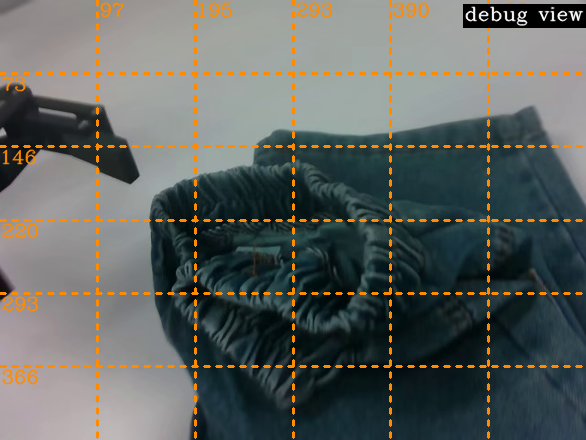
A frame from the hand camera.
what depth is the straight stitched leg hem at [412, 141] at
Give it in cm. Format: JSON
{"value_cm": 37.6}
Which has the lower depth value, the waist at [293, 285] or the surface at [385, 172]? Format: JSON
{"value": "waist at [293, 285]"}
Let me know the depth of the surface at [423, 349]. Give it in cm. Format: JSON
{"value_cm": 26.1}
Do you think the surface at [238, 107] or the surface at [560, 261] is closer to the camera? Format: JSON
{"value": "surface at [560, 261]"}
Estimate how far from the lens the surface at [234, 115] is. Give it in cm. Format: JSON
{"value_cm": 43.9}
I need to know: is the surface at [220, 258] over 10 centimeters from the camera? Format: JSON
{"value": true}
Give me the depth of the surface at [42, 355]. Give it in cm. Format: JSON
{"value_cm": 34.2}
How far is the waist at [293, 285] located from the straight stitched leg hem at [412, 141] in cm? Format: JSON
{"value_cm": 18.0}
